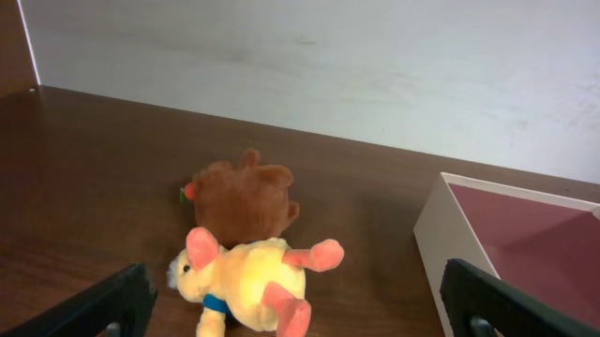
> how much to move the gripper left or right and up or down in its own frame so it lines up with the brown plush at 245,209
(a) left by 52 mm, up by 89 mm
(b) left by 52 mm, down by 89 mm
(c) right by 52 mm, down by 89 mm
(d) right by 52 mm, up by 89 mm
(b)
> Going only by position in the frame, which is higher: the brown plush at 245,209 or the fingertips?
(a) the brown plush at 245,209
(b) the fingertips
(a)
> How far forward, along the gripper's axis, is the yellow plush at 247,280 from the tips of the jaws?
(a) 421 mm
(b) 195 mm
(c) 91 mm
(c)
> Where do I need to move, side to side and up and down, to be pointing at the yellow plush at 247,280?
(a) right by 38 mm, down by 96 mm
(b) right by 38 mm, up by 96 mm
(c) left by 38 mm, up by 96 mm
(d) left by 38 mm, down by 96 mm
(d)
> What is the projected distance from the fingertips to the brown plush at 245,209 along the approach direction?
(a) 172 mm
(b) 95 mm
(a)
